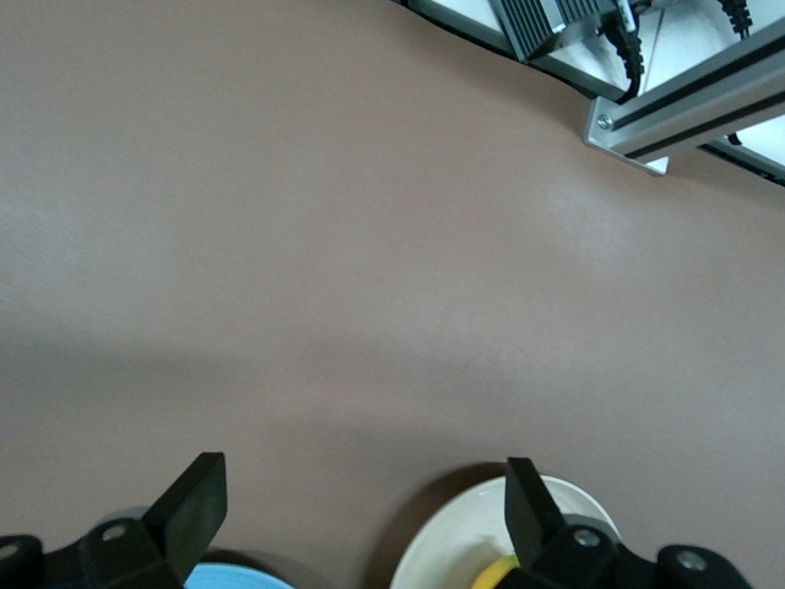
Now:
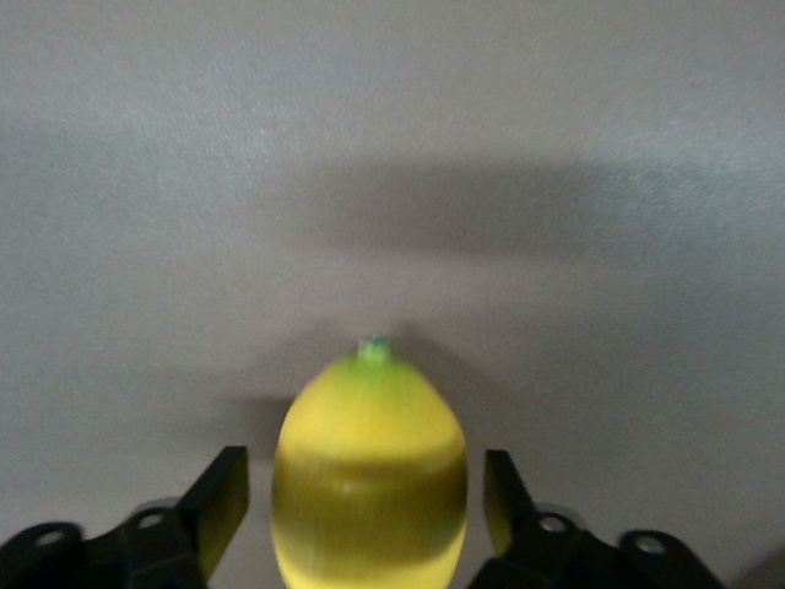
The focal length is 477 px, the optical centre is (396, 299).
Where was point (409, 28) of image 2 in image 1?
out of view
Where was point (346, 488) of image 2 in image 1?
out of view
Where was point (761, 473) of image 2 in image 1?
[69, 504]
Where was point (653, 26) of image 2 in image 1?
[3, 225]
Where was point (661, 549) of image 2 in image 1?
on the gripper
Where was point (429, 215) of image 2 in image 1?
out of view
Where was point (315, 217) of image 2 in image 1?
out of view
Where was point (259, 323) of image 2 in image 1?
out of view
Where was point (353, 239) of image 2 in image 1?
out of view
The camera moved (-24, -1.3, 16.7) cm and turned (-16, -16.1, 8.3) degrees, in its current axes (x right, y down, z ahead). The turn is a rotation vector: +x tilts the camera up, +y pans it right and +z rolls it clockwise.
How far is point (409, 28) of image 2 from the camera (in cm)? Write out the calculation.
Match in image 1: out of view, so can't triangulate
Depth: about 14.7 cm
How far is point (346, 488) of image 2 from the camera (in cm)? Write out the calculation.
Match in image 1: out of view, so can't triangulate
Depth: about 12.7 cm
